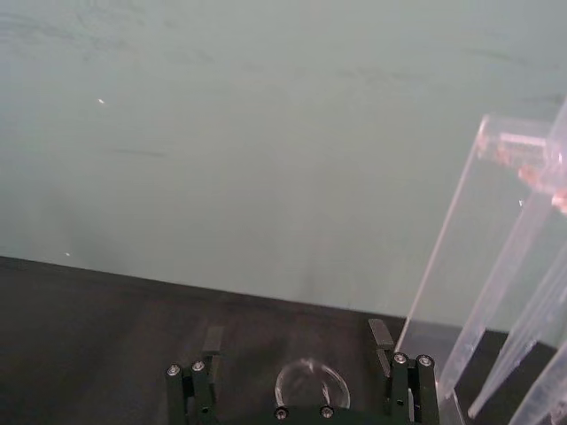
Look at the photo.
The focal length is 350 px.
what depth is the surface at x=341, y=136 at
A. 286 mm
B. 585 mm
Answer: B. 585 mm
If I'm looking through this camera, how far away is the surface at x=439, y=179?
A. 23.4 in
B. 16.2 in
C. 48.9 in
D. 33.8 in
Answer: A. 23.4 in
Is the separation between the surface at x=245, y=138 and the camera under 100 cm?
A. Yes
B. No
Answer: A. Yes
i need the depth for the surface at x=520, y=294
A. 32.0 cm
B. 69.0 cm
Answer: B. 69.0 cm
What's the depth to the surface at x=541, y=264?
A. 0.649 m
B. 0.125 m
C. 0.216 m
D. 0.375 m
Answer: A. 0.649 m
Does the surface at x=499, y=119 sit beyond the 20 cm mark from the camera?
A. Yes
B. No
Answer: A. Yes
